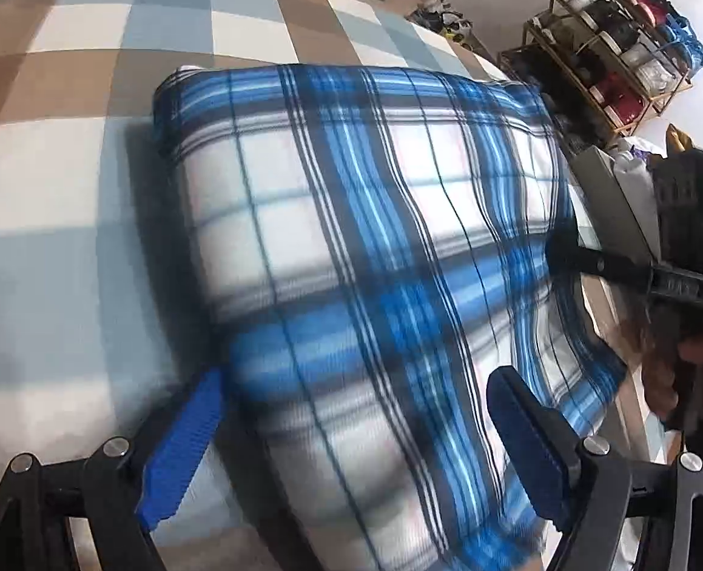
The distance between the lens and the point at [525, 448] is 0.082 meters.
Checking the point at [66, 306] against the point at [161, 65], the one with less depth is the point at [66, 306].
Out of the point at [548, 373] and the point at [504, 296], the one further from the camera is the point at [548, 373].
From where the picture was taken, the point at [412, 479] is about 0.103 meters away.
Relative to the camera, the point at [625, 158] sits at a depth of 0.360 meters.
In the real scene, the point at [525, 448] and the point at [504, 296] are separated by 0.081 meters, point to point.
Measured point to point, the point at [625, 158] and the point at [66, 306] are 0.531 meters apart.
